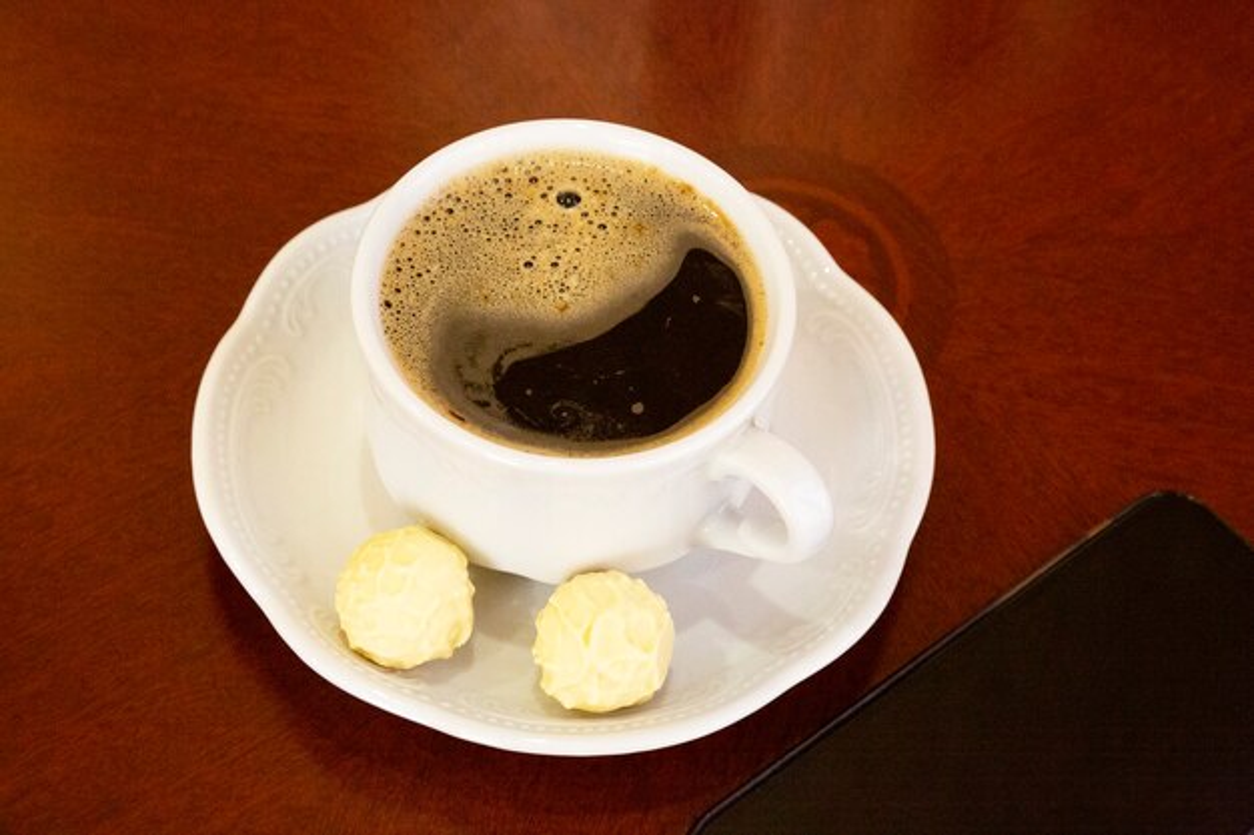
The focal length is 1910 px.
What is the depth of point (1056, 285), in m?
0.44
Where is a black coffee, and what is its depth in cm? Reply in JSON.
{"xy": [573, 305], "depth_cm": 39.3}
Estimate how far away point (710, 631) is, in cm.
38.1
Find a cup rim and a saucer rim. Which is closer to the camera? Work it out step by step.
Cup rim: at (595, 143), depth: about 40.5 cm
Saucer rim: at (505, 731), depth: about 35.2 cm
Comparison: 35.2 < 40.5
Answer: saucer rim
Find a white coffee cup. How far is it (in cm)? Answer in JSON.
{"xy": [593, 489], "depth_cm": 35.4}
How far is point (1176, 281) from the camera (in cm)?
44.4
